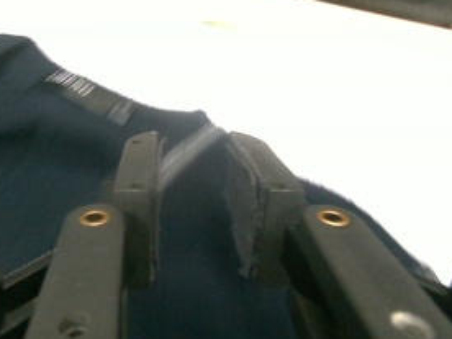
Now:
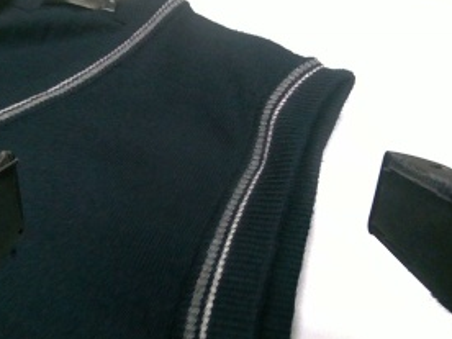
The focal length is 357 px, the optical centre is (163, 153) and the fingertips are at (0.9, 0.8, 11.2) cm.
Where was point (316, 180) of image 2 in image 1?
out of view
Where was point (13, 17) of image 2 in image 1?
out of view
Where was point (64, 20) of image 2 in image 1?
[57, 123]
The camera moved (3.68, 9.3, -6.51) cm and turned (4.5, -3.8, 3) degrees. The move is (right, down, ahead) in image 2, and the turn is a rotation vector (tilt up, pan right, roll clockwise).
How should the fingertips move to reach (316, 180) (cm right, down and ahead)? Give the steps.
In image 1: out of view, so can't triangulate
Depth ≈ 15.6 cm
Right of the camera = (x - centre x) · depth / focal length = (316 - 163) · 15.6 / 357 = 6.7 cm
Down from the camera = (y - centre y) · depth / focal length = (180 - 153) · 15.6 / 357 = 1.2 cm
Offset = (right, down, depth) - fingertips = (6.7, 1.2, 15.6) - (0.9, 0.8, 11.2) = (5.8, 0.4, 4.4) cm
If I closed now, would that point be between the fingertips? no
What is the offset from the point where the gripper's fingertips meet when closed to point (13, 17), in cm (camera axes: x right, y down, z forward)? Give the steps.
In image 1: out of view, so can't triangulate
Depth ≈ 25.5 cm
Right of the camera = (x - centre x) · depth / focal length = (13 - 163) · 25.5 / 357 = -10.7 cm
Down from the camera = (y - centre y) · depth / focal length = (17 - 153) · 25.5 / 357 = -9.7 cm
Offset = (right, down, depth) - fingertips = (-10.7, -9.7, 25.5) - (0.9, 0.8, 11.2) = (-11.6, -10.5, 14.3) cm
If I closed now, would that point be between the fingertips? no
